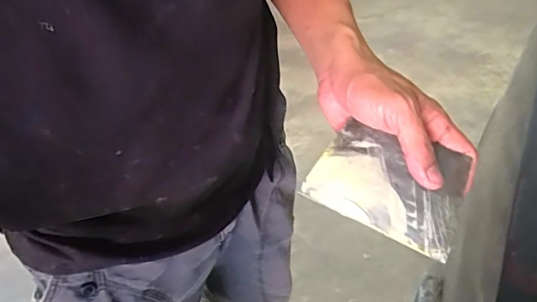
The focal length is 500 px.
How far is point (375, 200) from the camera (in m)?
0.40
